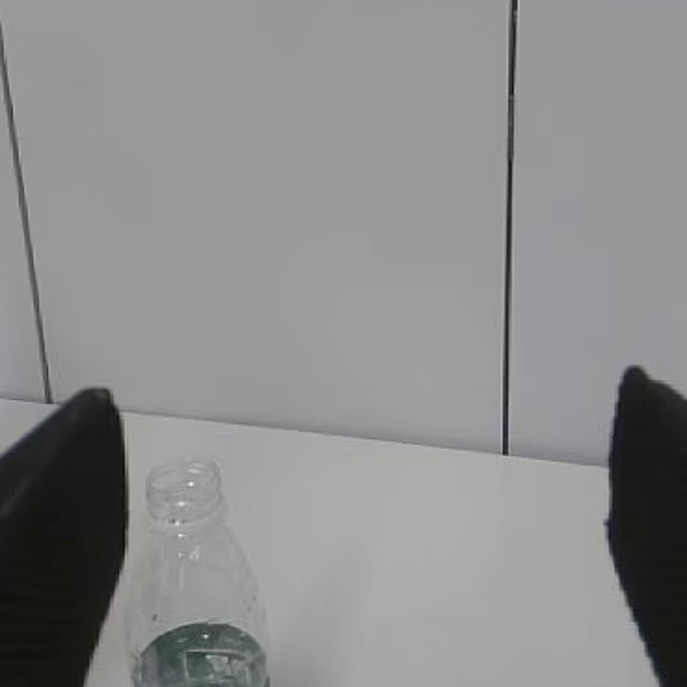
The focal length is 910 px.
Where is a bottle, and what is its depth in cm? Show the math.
Position in the image: (196, 613)
Edges: (131, 599), (257, 594)
Size in pixels = sqrt((257 - 131)^2 + (599 - 594)^2) = 126 px
Physical size ≈ 5.2 cm
Depth = focal length * physical size / size in pixels = 910 * 5.2 / 126 = 37.6 cm
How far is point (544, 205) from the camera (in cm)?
65.0
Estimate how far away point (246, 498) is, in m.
0.669
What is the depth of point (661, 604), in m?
0.104
